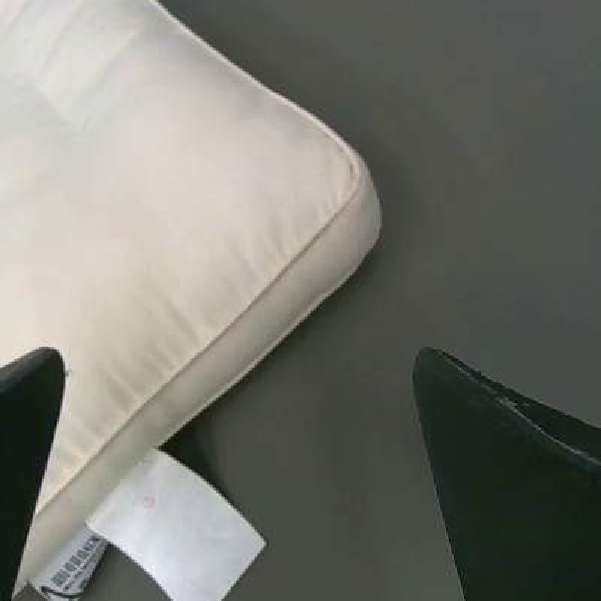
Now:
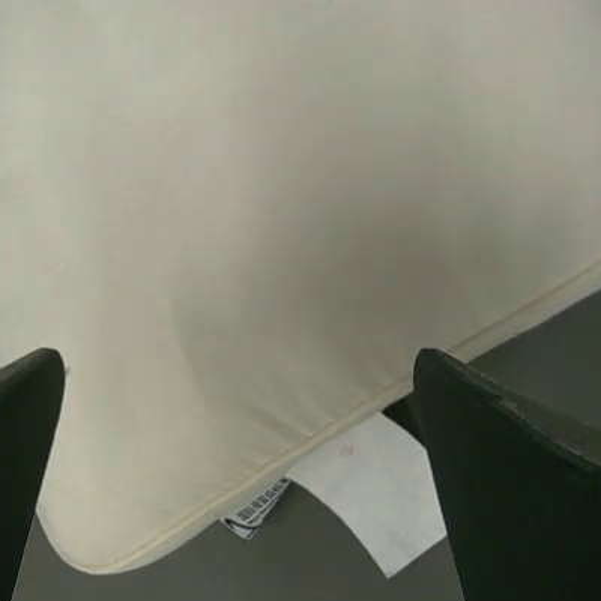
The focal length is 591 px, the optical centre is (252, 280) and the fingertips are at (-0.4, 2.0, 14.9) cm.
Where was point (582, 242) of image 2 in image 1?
[258, 268]
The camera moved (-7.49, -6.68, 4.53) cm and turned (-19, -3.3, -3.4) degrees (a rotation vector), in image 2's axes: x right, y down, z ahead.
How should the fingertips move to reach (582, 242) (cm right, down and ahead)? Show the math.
In image 1: (258, 268)
Lens distortion: small
Without the rotation = (258, 268) rotated by (19, 3.3, 3.4) degrees = (301, 64)
Disparity in x = 301 - 582 = -281 px
Pixels from centre = 301 - 252 = 49 px
Depth = (focal length * move right - pixels from centre * move ahead) / disparity = (591 * (-7.49) - 49 * 4.53) / (-281) = (-4426.59 - 221.97) / (-281) = -4648.56 / (-281) = 16.5 cm
Right of the camera = (x - centre x) * depth / focal length = (582 - 252) * 16.5 / 591 = 9.2 cm
Down from the camera = (y - centre y) * depth / focal length = (242 - 280) * 16.5 / 591 = -1.1 cm
From the fingertips = (right, down, depth) - fingertips = (9.2, -1.1, 16.5) - (-0.4, 2.0, 14.9) = (9.6, -3.1, 1.6) cm
Between the fingers? no
